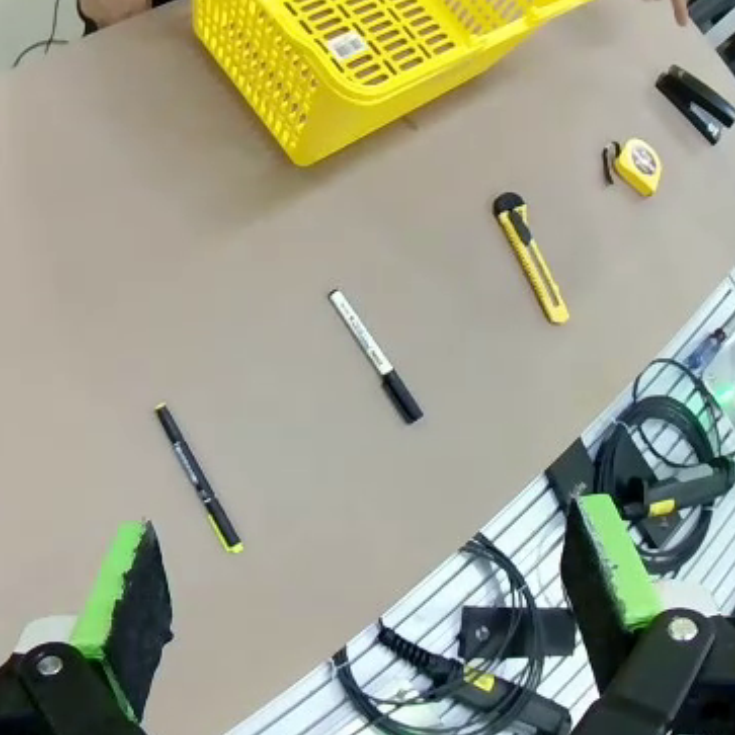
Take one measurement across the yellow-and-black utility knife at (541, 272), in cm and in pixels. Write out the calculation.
Physical span ≈ 14.5 cm
Edge pixels: (502, 193), (565, 320)
Span in pixels = √((565 - 502)² + (320 - 193)²) = 142 px
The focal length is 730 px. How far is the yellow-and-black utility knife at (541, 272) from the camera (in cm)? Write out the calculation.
Distance = focal length · physical span / span in pixels = 730 · 14.5 / 142 = 74.5 cm
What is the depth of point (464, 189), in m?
0.73
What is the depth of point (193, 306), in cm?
61.8
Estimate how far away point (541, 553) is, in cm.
79.3
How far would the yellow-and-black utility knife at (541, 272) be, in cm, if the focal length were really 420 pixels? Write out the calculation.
Distance = focal length · physical span / span in pixels = 420 · 14.5 / 142 = 42.9 cm
